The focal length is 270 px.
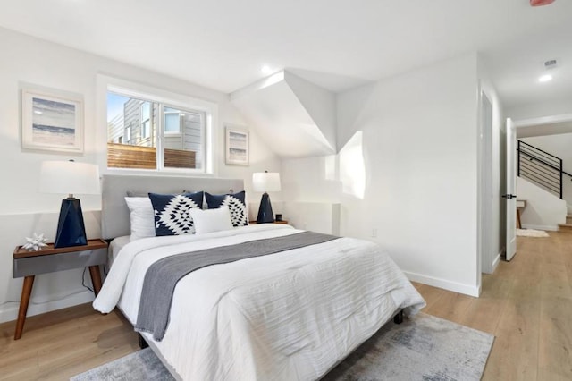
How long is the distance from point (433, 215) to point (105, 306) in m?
3.22

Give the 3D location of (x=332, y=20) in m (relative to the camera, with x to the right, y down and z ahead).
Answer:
(0.38, -1.40, 2.21)

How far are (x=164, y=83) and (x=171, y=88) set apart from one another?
3.8 inches

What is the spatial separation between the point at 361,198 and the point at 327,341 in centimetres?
251

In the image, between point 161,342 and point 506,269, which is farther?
point 506,269

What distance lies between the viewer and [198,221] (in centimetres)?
259

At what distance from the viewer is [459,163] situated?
2.83m

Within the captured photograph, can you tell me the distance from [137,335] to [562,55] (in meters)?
4.76

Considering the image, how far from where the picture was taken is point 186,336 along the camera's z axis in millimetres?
1274

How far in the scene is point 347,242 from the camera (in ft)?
7.32

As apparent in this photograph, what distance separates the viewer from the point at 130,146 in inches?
127

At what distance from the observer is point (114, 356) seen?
180 cm

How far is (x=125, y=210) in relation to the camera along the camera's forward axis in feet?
8.96

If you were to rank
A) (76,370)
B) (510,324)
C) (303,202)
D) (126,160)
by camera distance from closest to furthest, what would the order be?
(76,370) < (510,324) < (126,160) < (303,202)

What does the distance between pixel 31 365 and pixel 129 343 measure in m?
0.54

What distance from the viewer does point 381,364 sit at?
168 cm

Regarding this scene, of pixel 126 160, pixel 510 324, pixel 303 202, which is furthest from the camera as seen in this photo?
pixel 303 202

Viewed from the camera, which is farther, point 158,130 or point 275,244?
point 158,130

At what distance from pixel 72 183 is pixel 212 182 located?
4.89 ft

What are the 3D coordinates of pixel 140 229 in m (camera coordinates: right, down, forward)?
(-1.36, 0.36, 2.50)

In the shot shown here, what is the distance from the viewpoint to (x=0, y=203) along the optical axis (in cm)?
227

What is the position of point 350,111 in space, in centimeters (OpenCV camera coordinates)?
(92, -113, 382)

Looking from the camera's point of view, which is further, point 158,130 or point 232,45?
point 158,130
